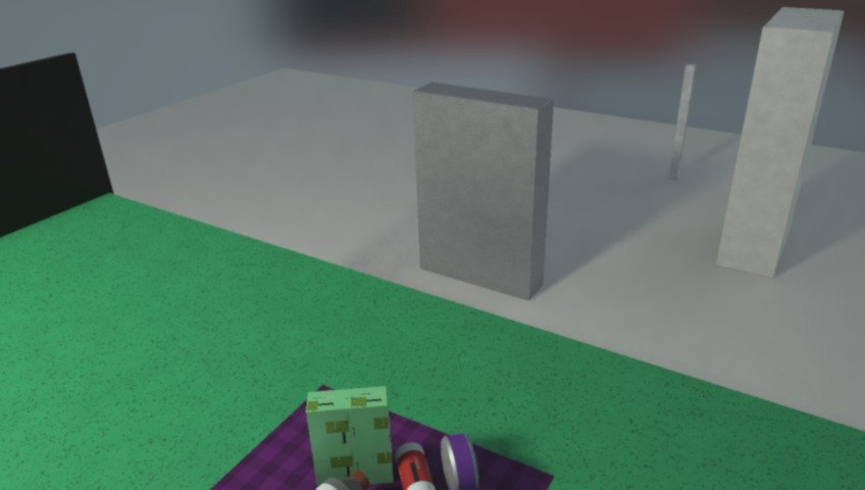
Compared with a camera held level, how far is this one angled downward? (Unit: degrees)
28 deg
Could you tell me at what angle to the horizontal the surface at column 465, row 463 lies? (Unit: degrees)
43 deg
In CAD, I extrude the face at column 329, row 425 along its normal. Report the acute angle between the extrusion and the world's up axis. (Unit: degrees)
90 deg
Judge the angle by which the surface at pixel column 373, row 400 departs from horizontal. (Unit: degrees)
1 deg
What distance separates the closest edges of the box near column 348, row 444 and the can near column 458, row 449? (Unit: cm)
7.3 centimetres
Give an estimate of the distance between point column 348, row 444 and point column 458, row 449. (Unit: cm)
15.5 centimetres
